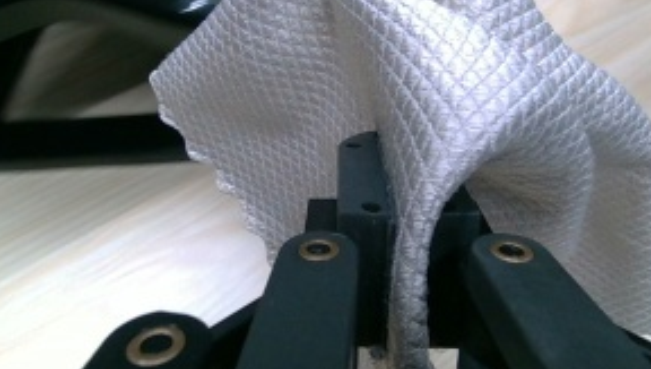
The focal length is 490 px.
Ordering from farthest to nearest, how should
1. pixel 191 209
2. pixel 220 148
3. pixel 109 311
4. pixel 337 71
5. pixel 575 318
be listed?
1. pixel 191 209
2. pixel 109 311
3. pixel 220 148
4. pixel 337 71
5. pixel 575 318

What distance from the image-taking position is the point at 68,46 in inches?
13.15

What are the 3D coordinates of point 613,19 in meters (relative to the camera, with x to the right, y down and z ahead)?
(0.196, -0.112, 0.316)

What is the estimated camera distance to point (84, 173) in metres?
0.281

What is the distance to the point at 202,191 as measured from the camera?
0.270 metres

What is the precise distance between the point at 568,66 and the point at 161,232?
0.715 feet

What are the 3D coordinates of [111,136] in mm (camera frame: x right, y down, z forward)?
(-122, -28, 285)

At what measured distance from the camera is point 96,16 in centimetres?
20.2

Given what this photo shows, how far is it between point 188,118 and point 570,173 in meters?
0.118

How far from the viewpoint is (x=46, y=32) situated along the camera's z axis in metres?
0.342

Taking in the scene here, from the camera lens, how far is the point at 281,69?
0.133 metres

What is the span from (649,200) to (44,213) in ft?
0.907

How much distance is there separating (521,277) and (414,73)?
4.1 centimetres

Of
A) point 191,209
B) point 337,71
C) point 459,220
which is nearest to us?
point 459,220

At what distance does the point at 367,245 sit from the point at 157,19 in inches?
6.40

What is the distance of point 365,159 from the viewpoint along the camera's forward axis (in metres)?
0.098

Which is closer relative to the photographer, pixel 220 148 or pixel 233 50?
pixel 233 50

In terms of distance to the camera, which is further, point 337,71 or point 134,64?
point 134,64

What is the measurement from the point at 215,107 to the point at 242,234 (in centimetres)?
11.1

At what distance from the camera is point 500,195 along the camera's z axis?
0.116 m

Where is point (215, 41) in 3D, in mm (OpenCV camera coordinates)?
(-30, -40, 136)

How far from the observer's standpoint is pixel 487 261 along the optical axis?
0.068m

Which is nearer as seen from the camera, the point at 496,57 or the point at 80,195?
the point at 496,57
